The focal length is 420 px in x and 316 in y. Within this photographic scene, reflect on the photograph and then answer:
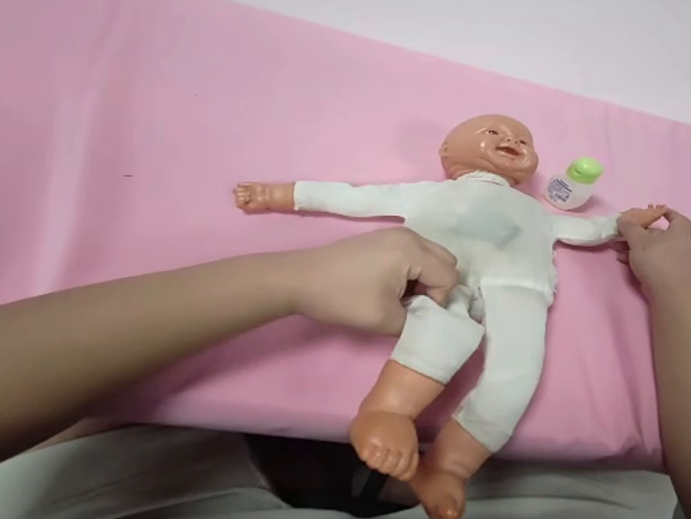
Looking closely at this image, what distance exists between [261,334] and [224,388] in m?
0.051

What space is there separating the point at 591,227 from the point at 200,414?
418mm

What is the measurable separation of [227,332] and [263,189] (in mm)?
208

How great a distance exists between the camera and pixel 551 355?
1.271ft

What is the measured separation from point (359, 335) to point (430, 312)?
9.5 centimetres

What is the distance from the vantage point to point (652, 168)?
1.914ft

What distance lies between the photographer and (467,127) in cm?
45.7

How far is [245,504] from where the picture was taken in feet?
1.808

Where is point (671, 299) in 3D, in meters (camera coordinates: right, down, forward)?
(0.305, 0.059, 0.345)

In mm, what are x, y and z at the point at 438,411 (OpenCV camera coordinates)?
(78, 162, 375)

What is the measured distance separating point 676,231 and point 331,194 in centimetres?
38.5

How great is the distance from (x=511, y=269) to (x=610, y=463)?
0.234 metres

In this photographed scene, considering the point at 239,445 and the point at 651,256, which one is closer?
the point at 651,256

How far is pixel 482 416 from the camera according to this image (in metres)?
0.309

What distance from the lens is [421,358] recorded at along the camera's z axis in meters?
0.290

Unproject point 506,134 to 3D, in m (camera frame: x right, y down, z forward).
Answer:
(0.171, -0.181, 0.425)

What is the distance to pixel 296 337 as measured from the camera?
0.404 metres

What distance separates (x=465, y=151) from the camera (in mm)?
445

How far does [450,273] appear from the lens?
1.031ft
